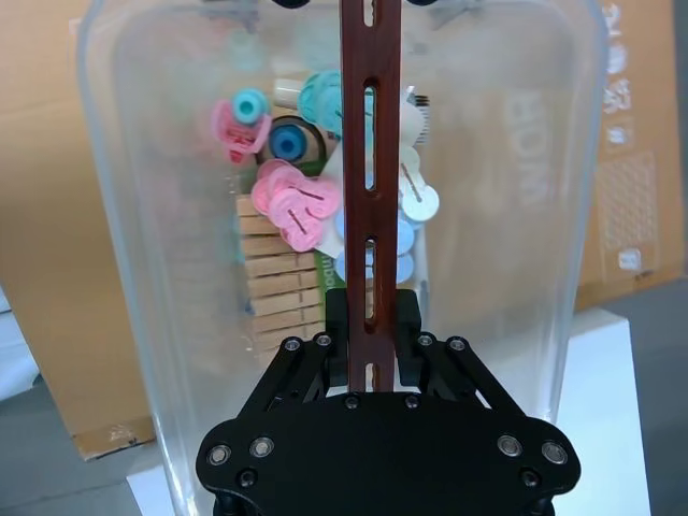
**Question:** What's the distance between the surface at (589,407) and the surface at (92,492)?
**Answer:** 104.6 cm

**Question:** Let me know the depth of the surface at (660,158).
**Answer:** 42.3 cm

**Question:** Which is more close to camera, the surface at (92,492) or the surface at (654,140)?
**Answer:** the surface at (654,140)

